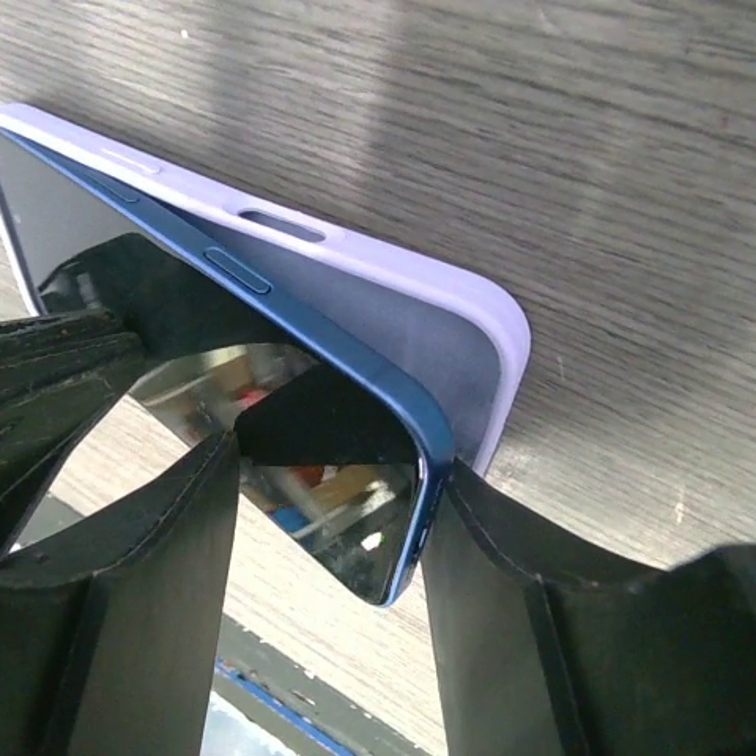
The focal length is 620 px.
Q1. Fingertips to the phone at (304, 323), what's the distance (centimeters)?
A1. 4

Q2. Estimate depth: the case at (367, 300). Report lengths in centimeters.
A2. 12

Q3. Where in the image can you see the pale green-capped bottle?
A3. not in the image

